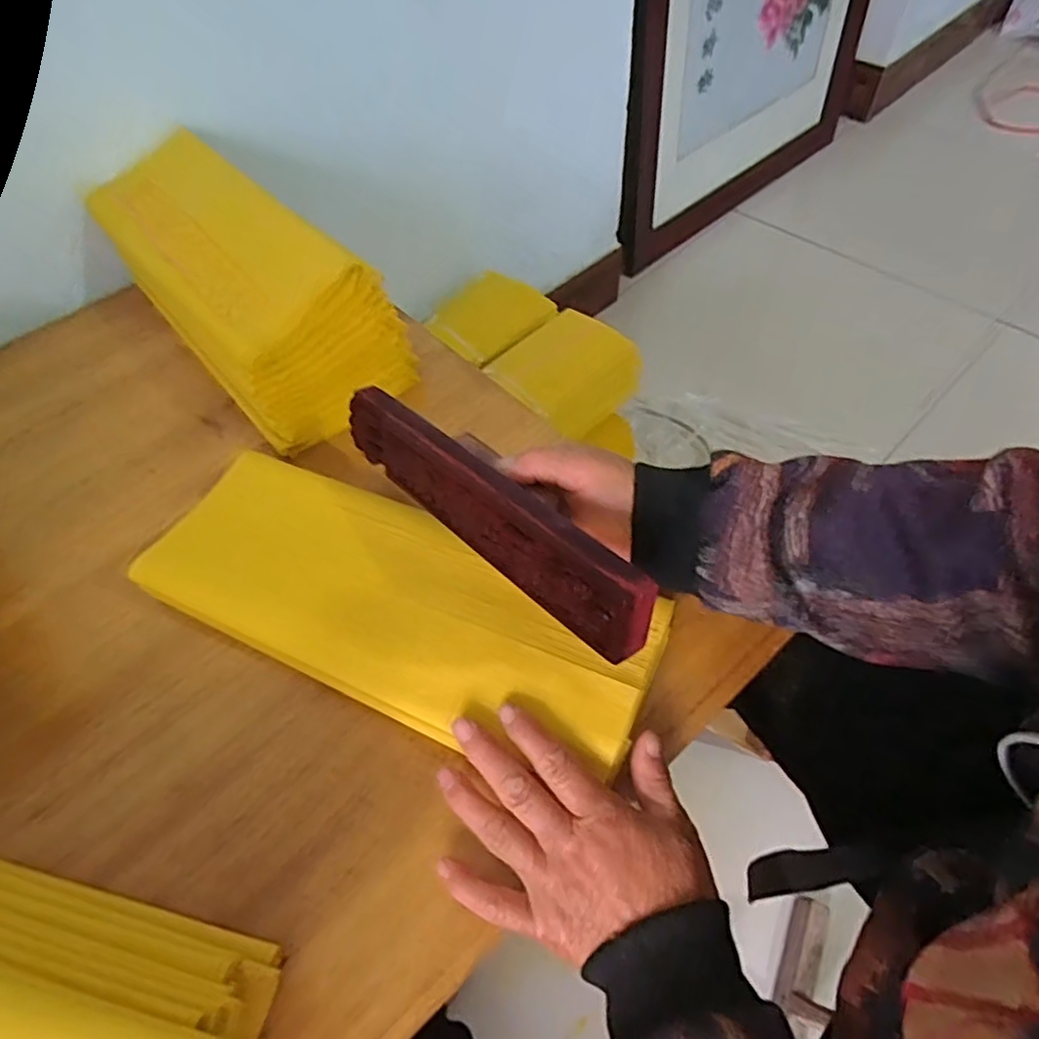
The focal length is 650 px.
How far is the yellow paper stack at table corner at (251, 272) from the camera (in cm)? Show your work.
Opposite edges: (177, 131), (400, 396)
Physical size ≈ 29.2 cm
Size in pixels = √((400 − 177)² + (396 − 131)²) = 346 px
Distance = focal length × physical size ÷ size in pixels = 650 × 29.2 ÷ 346 = 54.9 cm
